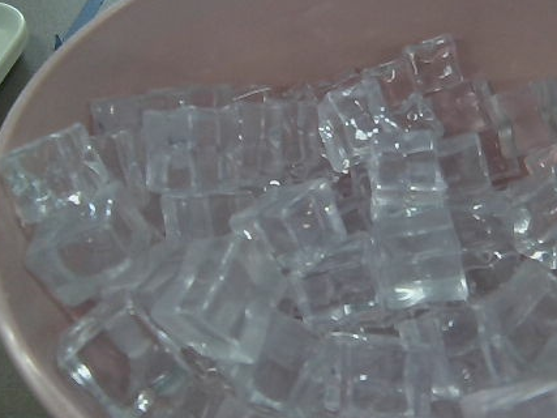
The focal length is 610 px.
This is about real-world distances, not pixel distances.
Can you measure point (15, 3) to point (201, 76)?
roughly 220 millimeters
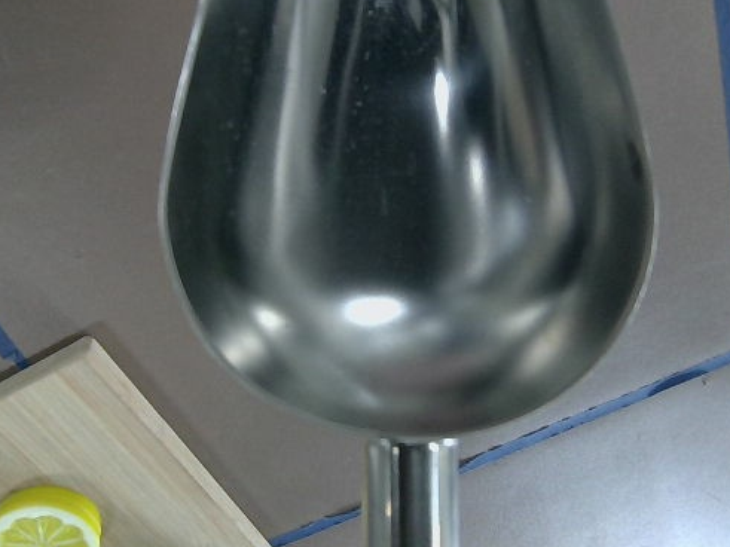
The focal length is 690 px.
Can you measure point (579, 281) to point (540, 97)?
roughly 31 millimeters
